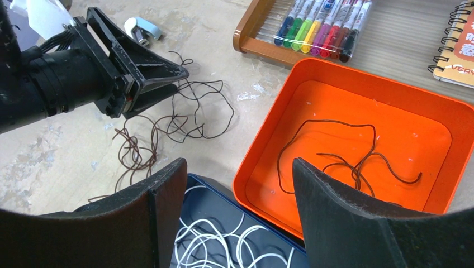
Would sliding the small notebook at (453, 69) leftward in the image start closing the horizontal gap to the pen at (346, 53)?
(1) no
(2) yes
2
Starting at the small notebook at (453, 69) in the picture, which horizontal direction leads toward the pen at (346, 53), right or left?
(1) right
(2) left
2
